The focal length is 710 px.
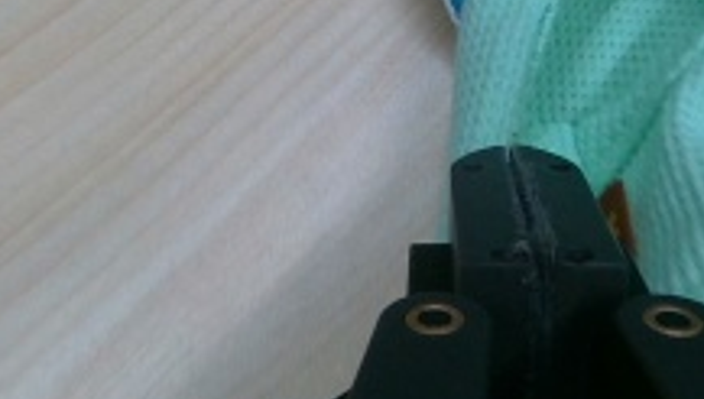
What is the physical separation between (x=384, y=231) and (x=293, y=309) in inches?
0.89

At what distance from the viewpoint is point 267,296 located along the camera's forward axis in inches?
5.40

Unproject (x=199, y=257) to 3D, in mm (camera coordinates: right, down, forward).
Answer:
(-29, 11, 141)

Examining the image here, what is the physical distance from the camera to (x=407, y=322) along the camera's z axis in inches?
2.83

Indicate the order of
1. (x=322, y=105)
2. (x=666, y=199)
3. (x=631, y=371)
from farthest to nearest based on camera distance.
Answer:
1. (x=322, y=105)
2. (x=666, y=199)
3. (x=631, y=371)

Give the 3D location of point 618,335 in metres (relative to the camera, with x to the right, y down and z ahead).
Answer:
(0.027, 0.014, 0.069)

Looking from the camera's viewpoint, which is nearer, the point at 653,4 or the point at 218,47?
the point at 653,4

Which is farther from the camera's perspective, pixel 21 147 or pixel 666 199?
pixel 21 147

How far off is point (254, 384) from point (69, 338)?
0.035m

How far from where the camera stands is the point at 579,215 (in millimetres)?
84

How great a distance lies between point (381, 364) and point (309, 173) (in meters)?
0.083

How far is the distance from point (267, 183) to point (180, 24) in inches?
1.72

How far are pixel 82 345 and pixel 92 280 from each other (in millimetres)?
12

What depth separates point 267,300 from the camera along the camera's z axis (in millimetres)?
137

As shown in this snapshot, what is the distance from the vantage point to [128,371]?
0.441 feet

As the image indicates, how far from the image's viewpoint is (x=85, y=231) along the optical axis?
0.144m

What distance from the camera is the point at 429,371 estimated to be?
64 millimetres

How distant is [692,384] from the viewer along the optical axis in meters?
0.059

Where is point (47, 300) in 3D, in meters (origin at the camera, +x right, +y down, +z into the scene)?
(-0.056, 0.018, 0.140)

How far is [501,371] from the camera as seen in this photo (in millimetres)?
78

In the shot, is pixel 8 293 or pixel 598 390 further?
pixel 8 293

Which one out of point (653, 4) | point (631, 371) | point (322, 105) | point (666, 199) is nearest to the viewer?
point (631, 371)
